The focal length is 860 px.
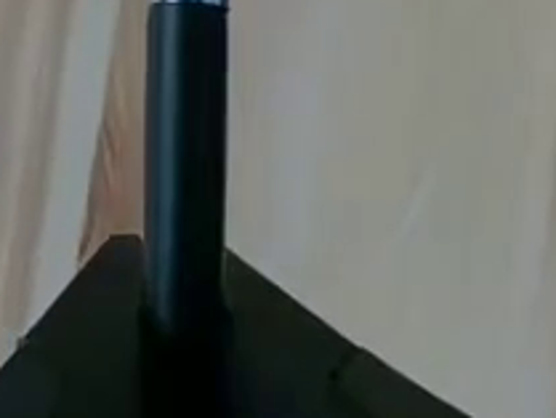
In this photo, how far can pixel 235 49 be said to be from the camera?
17.7 cm

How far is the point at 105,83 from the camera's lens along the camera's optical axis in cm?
17.1

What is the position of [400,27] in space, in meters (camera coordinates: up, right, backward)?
(0.038, 0.025, -0.186)

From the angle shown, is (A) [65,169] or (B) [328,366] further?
(A) [65,169]

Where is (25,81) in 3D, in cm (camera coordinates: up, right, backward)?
(2.5, -5.1, -16.7)

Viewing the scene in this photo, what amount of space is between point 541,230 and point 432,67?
0.134ft

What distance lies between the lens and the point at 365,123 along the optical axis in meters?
0.18

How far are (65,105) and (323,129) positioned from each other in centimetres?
5.3

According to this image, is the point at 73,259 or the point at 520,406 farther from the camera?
the point at 520,406

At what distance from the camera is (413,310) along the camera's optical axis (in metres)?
0.19

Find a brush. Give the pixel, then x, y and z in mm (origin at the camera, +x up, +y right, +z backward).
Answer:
(187, 46), at (16, -9, -86)

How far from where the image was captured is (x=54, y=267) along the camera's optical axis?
0.17 m

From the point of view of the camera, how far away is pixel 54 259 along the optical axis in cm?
17.0

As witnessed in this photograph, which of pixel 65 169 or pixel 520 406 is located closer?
pixel 65 169

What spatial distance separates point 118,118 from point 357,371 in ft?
0.35

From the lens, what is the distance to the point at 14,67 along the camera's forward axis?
166 mm

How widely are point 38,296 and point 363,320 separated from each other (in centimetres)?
6.7

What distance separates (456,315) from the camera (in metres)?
0.19
